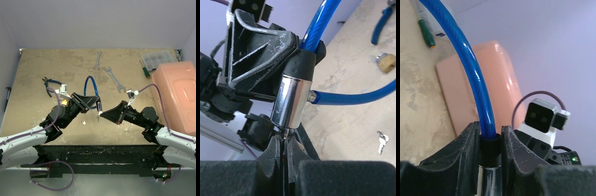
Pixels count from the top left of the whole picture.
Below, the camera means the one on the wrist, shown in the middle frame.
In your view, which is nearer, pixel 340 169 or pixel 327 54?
pixel 340 169

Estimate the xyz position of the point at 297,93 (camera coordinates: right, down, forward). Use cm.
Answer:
(-0.1, -0.3, 12.5)

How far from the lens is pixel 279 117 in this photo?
0.128 metres

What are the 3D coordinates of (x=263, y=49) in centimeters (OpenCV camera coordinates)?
(-3.0, -4.3, 15.6)

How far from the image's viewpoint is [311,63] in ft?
0.421

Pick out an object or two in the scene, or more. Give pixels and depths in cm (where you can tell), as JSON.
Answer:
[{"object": "tiny silvery metal key", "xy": [285, 133], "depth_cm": 12.8}, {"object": "chrome cylinder", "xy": [292, 102], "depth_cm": 12.6}, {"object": "blue plastic-coated cable lock", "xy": [355, 96]}]

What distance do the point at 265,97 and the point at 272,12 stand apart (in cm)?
55.1

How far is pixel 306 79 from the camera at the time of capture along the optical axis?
127 mm

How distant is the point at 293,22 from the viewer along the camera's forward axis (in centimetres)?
67.3

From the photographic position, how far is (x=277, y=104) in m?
0.130

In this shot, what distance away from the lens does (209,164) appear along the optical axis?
33mm

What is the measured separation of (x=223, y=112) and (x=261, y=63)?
0.574 feet

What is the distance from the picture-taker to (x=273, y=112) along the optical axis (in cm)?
13.4

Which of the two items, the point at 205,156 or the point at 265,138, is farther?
the point at 205,156

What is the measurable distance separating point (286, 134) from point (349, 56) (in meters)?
0.467

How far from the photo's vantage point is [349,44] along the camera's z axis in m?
0.576

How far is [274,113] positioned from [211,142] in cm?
93.4
